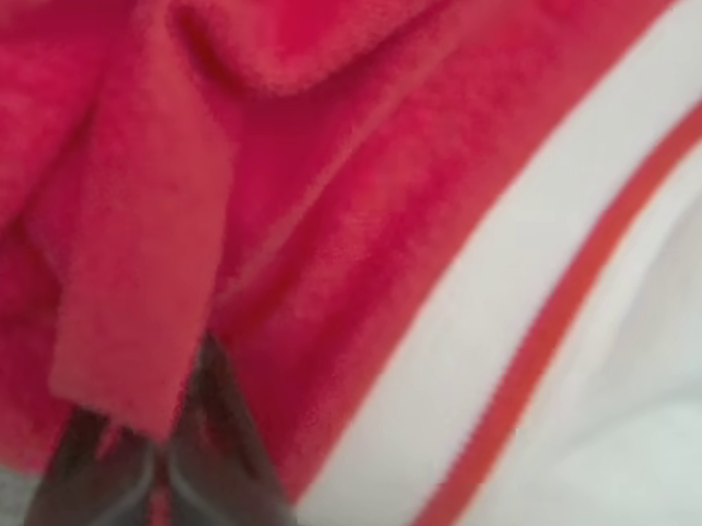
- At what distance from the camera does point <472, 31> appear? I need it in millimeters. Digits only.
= 89
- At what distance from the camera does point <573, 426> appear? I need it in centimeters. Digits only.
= 9.0
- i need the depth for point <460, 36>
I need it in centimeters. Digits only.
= 8.8
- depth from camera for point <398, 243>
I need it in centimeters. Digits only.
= 8.8
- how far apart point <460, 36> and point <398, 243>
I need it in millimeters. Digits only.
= 21
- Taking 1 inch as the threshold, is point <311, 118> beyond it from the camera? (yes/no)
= Yes
